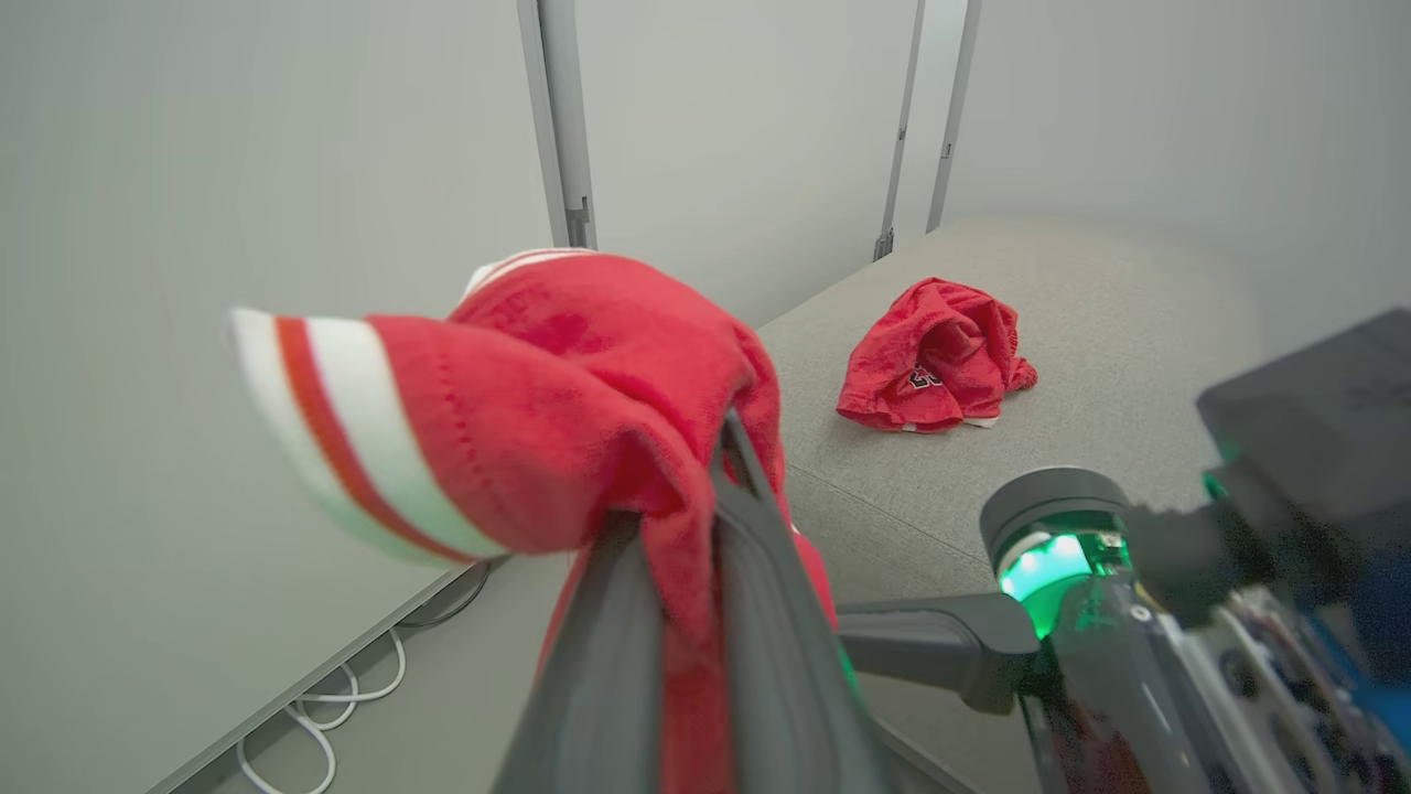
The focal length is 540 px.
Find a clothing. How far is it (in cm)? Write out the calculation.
Location: (938, 365)
Edges: (927, 431), (963, 285)
Apparent size = sqrt((963 - 927)**2 + (431 - 285)**2) = 150 px
Actual size ~ 13.6 cm
Depth = focal length * actual size / apparent size = 540 * 13.6 / 150 = 49.0 cm
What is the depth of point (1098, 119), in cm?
110.0
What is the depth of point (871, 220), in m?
1.46
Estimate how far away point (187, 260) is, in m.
0.41
